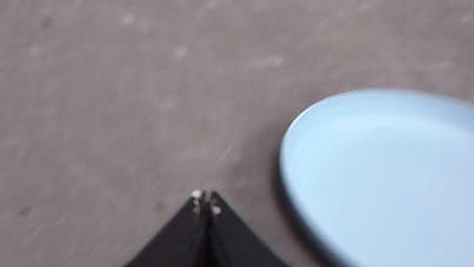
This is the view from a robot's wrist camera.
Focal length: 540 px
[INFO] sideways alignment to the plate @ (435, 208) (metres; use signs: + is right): 0.140
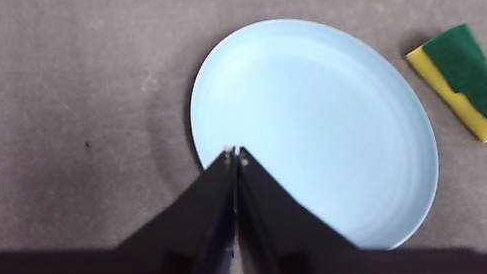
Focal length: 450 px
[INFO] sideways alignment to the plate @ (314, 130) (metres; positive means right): 0.065
